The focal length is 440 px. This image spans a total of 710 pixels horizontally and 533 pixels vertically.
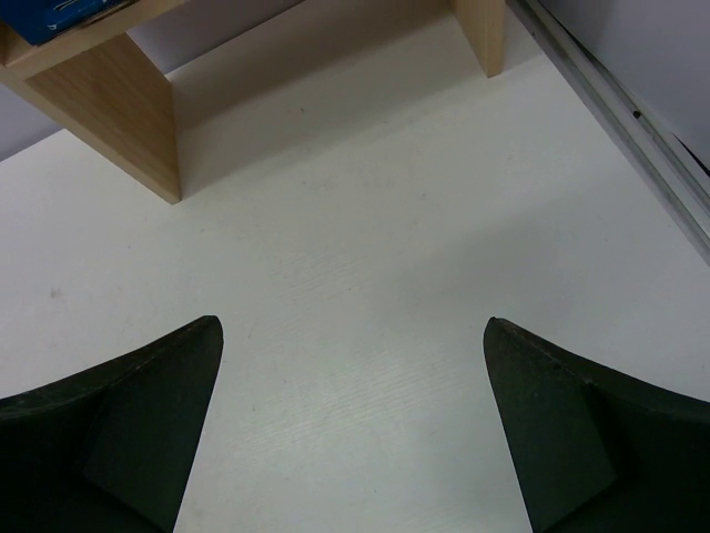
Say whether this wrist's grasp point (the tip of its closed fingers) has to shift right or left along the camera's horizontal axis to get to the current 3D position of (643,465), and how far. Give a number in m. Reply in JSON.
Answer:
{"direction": "right", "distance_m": 0.047}

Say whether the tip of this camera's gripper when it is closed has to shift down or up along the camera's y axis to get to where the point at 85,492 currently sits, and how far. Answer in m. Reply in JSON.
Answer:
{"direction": "down", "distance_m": 0.021}

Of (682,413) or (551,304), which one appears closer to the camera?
(682,413)

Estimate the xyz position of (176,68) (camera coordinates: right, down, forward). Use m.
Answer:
(-0.242, -0.271, 0.597)

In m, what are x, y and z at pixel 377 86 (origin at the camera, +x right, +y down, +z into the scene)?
(0.028, -0.202, 0.491)

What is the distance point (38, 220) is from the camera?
22.28 inches

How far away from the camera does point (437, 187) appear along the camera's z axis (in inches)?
16.90

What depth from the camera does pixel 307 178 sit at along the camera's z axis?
474 mm

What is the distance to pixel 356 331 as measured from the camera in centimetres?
40.2

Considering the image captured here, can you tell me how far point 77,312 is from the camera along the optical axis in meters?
0.50

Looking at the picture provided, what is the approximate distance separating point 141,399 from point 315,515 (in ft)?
1.04

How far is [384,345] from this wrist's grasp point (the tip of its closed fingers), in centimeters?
24.9

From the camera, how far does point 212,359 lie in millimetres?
141

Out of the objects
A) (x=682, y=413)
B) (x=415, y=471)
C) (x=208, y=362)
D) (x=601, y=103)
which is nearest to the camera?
(x=682, y=413)

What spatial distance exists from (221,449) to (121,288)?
0.22 metres

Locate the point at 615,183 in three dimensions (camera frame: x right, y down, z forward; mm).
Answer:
(233, -72, 384)

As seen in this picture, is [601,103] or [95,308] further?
[95,308]

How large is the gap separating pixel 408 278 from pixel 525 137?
180 millimetres

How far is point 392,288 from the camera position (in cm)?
40.7

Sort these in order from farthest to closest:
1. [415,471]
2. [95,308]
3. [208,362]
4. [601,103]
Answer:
1. [95,308]
2. [601,103]
3. [415,471]
4. [208,362]

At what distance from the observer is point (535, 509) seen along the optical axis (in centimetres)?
10.6

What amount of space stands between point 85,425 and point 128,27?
1.094 feet

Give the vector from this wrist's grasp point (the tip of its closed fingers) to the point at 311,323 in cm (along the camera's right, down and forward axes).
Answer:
(-3.7, 3.7, 26.7)

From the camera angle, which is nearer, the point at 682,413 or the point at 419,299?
the point at 682,413

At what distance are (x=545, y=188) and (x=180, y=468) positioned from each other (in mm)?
382

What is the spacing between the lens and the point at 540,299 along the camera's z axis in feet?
1.21

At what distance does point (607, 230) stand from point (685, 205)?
0.211ft
